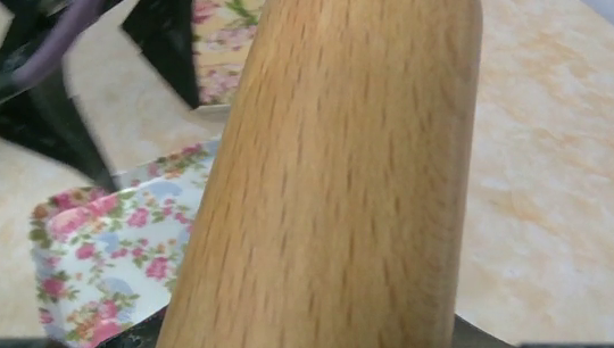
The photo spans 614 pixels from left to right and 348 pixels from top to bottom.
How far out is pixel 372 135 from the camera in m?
0.081

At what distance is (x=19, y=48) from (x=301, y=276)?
252 millimetres

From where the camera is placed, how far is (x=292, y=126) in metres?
0.083

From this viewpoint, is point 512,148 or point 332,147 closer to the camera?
point 332,147

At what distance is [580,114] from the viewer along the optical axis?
0.479 m

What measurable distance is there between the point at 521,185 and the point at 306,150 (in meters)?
0.409

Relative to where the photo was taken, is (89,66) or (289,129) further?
(89,66)

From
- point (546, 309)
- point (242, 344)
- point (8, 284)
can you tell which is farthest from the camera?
point (8, 284)

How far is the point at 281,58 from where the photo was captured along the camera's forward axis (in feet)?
0.304

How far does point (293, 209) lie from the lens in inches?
2.94

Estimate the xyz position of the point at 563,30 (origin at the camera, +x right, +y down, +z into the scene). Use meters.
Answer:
(0.290, -0.162, 0.545)

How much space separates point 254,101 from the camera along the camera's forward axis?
0.091 metres

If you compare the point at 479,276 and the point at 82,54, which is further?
the point at 82,54

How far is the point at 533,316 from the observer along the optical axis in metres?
0.375

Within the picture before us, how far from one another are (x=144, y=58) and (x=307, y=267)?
1.062ft

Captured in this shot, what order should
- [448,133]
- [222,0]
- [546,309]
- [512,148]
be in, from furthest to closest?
[222,0] → [512,148] → [546,309] → [448,133]

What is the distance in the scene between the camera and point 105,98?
51.6 centimetres

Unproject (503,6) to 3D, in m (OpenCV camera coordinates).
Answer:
(0.230, -0.196, 0.569)

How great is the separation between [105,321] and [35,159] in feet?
1.487

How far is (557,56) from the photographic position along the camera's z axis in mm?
524

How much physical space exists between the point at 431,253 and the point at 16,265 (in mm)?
435

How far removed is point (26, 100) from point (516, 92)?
17.09 inches

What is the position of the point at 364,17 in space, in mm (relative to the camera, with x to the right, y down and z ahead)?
(11, -30, 93)
